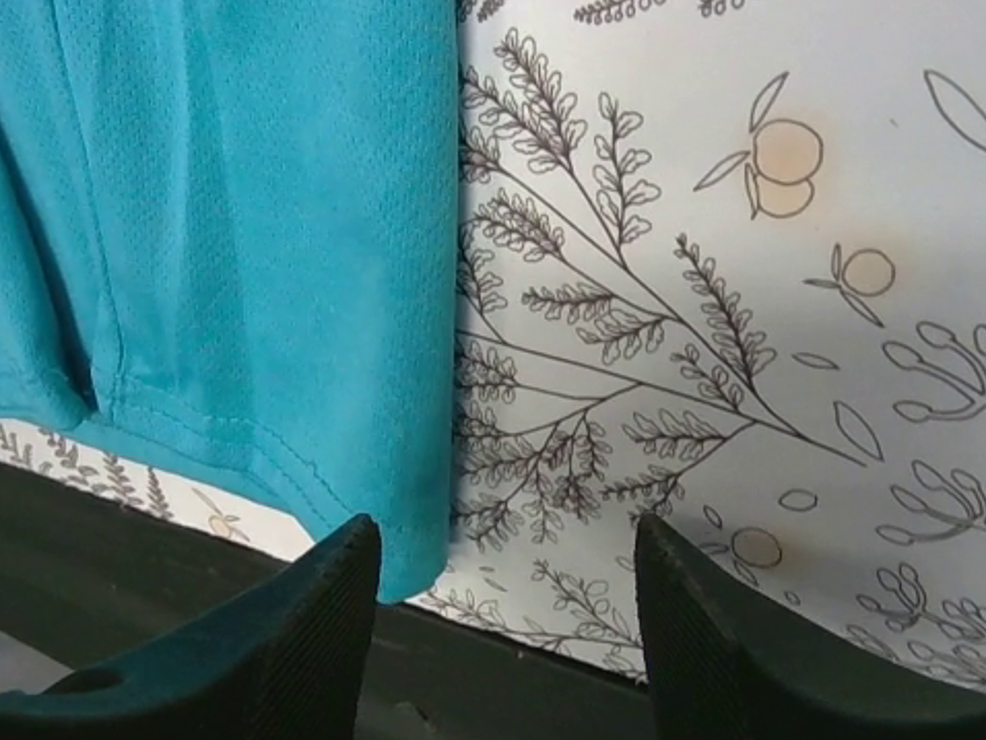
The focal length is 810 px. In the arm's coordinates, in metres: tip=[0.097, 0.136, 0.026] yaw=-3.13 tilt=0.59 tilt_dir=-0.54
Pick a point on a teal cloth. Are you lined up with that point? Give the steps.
Teal cloth: pixel (155, 149)
Where the gripper would land: (550, 480)
Error right in the image ~ -0.085 m
Error up in the image ~ 0.057 m
Image right, in the arm's axes = (cos(yaw), sin(yaw)) = (cos(-3.13), sin(-3.13)) = (-1.000, -0.012)
Image up, in the arm's axes = (-sin(yaw), cos(yaw)) = (0.012, -1.000)
Move = error right * image right + error up * image up = -0.085 * (-1.000, -0.012) + 0.057 * (0.012, -1.000) = (0.086, -0.056) m
Goal = tip + move = (0.097, 0.136) + (0.086, -0.056) = (0.183, 0.080) m
Distance to move = sqrt(0.086**2 + (-0.056)**2) = 0.103 m
Lined up (within 0.02 m)? 0.103 >= 0.02, so no
